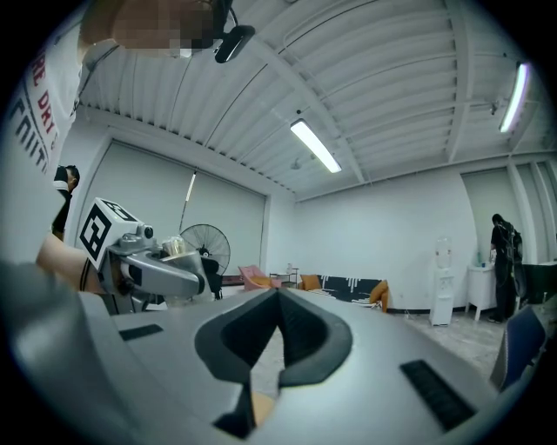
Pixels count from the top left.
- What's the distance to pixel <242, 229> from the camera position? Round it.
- 2.9 metres.
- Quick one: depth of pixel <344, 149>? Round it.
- 1.8 metres.
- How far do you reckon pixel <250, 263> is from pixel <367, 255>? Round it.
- 2.6 metres.
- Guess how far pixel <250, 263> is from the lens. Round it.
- 2.9 metres.
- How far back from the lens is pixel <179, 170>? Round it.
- 2.0 metres.
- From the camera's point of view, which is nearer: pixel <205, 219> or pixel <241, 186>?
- Pixel <205, 219>.
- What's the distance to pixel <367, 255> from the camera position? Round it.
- 2.4 metres.
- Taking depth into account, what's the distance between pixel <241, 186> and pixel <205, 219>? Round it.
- 1.1 metres.
